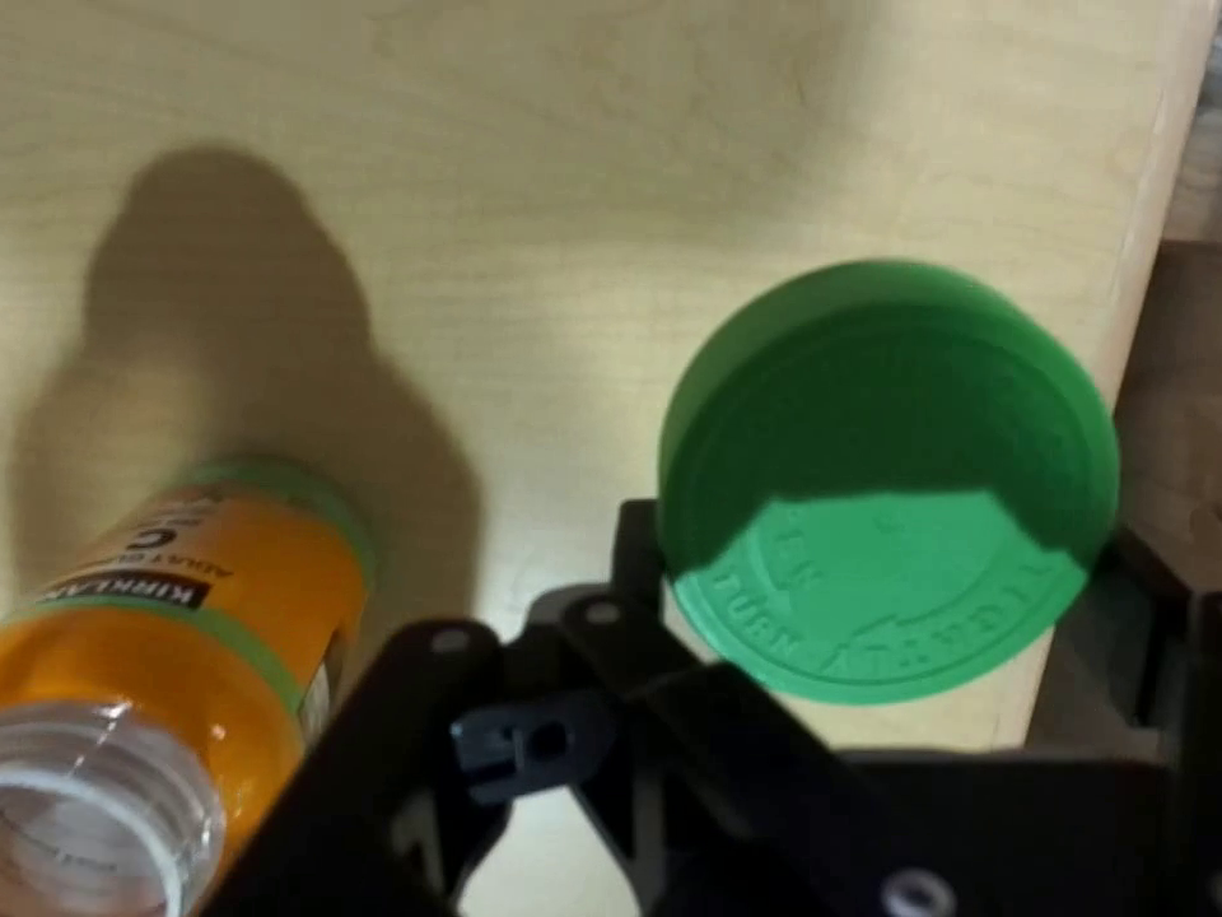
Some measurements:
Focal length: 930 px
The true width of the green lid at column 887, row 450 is 70 millimeters.
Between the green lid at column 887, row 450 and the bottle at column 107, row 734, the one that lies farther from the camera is the bottle.
